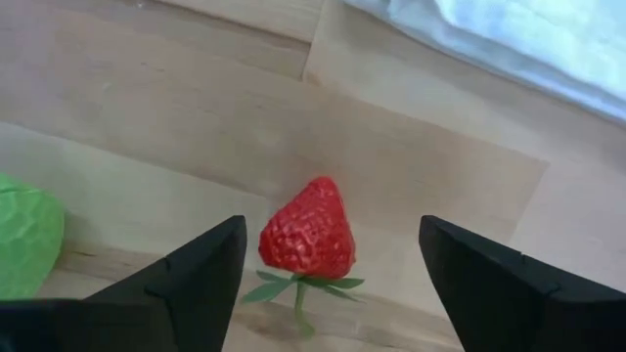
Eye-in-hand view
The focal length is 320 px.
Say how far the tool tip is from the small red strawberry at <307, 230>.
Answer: Around 17 mm
